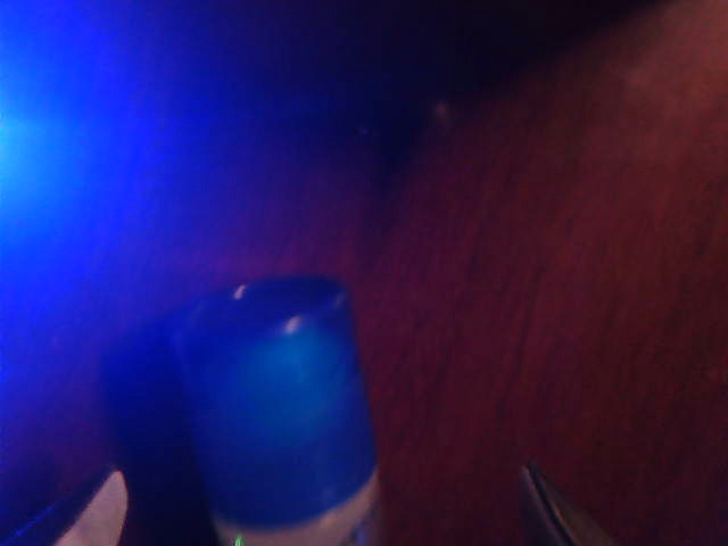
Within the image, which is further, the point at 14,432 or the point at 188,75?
the point at 14,432

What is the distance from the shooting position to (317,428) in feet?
0.36

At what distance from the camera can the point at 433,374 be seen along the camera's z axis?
134mm

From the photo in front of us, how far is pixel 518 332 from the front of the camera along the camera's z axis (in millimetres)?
131

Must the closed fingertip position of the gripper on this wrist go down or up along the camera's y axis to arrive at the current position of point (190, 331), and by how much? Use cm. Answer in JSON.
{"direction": "up", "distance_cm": 2.4}

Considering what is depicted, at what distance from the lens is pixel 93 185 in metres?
0.12

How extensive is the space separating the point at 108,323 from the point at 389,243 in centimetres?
7.5

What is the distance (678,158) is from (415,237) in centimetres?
6.2

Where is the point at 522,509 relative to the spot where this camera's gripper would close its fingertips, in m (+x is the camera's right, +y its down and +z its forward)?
(0.036, 0.006, -0.002)

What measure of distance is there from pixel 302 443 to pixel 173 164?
0.07m

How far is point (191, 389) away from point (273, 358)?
23 millimetres

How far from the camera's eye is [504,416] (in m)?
0.14

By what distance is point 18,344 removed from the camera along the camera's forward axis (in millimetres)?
137

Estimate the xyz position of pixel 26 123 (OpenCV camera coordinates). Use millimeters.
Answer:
(-81, -35, 121)

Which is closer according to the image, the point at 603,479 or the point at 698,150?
the point at 698,150

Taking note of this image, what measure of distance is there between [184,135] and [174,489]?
9.7 centimetres

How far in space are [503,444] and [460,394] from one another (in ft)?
0.06

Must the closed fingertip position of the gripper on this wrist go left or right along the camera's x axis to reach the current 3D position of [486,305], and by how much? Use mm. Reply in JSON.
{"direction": "right", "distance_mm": 38}

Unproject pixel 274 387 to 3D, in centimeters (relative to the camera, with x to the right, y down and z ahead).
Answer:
(-1.9, 2.3, 10.4)

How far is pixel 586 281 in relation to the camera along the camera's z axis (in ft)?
0.42

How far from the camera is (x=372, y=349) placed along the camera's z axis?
133 millimetres

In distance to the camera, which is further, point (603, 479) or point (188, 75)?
point (603, 479)

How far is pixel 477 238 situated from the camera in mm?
125

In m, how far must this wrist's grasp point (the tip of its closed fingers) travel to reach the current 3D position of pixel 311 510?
0.02

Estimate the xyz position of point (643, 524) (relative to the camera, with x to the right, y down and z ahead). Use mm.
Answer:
(76, 70, 144)
